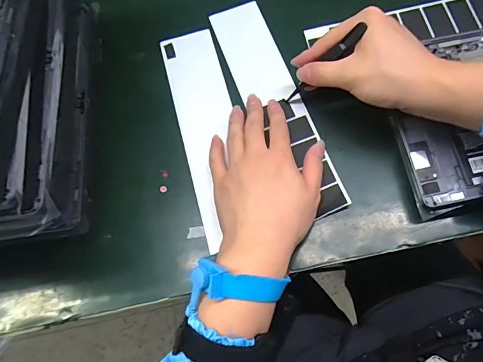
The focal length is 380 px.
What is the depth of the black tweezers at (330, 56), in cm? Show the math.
Opposite edges: (285, 100), (366, 30)
Actual span parallel to the image plane ≈ 9.9 cm
Span in pixels = √((366 − 285)² + (100 − 30)²) = 107 px
Distance = focal length × actual span / span in pixels = 380 × 9.9 / 107 = 35.2 cm
